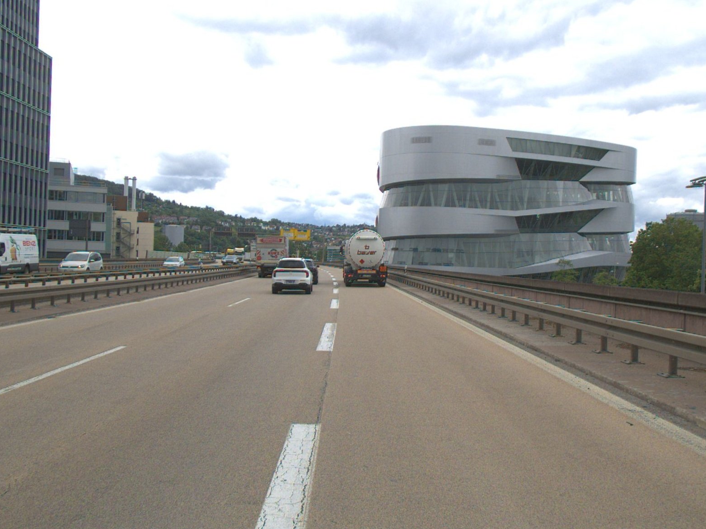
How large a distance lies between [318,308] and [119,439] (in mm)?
17776

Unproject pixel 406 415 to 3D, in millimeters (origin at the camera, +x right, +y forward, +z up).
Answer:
(546, 7479, -1463)

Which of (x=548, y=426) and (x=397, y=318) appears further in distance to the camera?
(x=397, y=318)

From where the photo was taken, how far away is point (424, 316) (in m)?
20.7

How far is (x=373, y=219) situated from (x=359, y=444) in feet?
125

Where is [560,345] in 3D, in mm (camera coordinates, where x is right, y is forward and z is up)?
(3700, 13187, -1390)

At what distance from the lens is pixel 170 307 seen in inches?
938

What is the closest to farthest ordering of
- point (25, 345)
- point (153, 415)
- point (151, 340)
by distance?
point (153, 415) → point (25, 345) → point (151, 340)

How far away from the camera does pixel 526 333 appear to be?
50.7 feet

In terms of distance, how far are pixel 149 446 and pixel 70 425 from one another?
3.76 ft

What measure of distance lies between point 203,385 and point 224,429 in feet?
8.11

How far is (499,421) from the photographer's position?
723cm

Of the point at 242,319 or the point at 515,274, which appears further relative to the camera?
the point at 515,274

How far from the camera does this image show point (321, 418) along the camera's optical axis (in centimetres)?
731

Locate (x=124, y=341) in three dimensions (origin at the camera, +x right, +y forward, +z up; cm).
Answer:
(-436, 1389, -139)

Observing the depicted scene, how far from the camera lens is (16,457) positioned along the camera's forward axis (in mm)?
5696

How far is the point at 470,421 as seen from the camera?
7.23 m

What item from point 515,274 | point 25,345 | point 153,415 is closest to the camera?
point 153,415

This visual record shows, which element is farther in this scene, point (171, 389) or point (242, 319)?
point (242, 319)

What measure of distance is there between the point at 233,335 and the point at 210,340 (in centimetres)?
119

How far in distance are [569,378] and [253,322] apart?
9990 mm

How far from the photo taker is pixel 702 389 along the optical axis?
8763 mm

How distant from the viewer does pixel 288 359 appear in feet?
38.3
